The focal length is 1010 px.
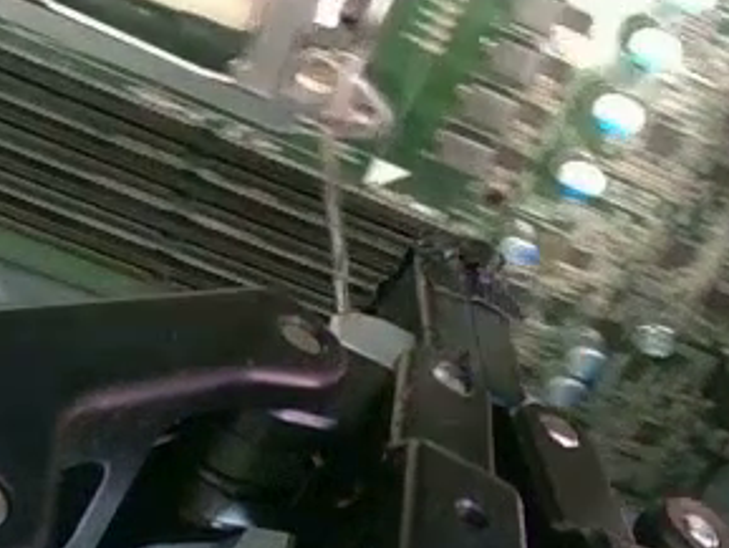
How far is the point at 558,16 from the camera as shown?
19.3cm

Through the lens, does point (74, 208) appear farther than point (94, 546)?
Yes

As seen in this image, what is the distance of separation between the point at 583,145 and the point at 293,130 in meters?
0.06

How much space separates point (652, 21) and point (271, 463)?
0.13 m

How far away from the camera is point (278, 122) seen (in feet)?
0.68

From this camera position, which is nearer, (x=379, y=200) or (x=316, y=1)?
(x=316, y=1)

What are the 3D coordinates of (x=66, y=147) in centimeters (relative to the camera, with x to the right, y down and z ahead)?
(-6.2, -2.6, 21.2)

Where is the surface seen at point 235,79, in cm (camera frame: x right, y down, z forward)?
(-2.5, -3.8, 20.3)

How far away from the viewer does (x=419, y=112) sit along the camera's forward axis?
8.18 inches

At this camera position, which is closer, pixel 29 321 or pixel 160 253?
pixel 29 321

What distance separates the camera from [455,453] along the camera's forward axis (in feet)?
0.34

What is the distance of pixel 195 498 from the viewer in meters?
0.11

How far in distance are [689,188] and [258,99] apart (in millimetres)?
92

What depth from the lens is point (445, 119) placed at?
20.7cm

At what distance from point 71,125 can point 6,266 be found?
38 mm

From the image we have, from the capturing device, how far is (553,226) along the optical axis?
0.22 metres

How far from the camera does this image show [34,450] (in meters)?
0.08
